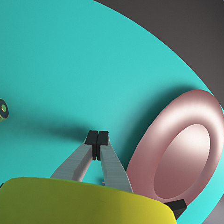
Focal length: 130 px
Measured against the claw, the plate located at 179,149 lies right.
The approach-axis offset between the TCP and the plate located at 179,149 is 3 centimetres.
